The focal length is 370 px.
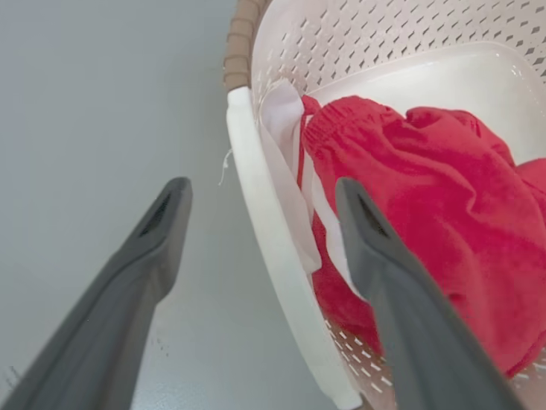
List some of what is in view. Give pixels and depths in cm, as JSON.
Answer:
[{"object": "red garment", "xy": [445, 211], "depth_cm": 16.4}]

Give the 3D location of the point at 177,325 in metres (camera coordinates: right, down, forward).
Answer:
(-0.067, 0.083, 0.257)

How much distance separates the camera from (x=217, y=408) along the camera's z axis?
259 millimetres

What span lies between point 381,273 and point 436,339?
0.055ft

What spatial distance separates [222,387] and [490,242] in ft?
0.638

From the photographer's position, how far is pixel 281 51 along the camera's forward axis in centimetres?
18.3

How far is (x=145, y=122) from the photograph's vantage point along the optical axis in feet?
0.860

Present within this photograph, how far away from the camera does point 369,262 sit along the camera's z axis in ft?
0.275

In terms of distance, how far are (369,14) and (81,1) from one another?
0.218m

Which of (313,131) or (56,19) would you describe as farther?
(56,19)

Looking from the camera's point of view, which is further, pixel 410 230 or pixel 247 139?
pixel 410 230

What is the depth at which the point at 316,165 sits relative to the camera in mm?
176

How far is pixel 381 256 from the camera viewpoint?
0.081m

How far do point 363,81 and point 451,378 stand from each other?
0.242m

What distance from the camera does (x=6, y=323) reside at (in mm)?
242

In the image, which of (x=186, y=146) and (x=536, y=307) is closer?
(x=536, y=307)

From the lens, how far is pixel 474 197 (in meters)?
0.165

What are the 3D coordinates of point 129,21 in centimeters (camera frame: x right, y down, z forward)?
(-11.2, -14.3, 26.5)
